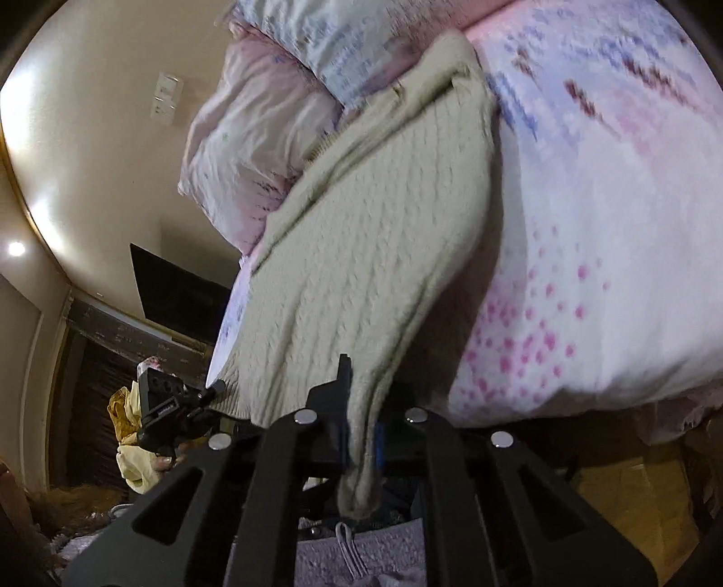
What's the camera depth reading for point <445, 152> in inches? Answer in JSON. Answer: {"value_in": 6.1}
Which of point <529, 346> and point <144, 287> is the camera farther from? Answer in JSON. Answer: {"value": "point <144, 287>"}
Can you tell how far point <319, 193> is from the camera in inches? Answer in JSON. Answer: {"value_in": 14.5}
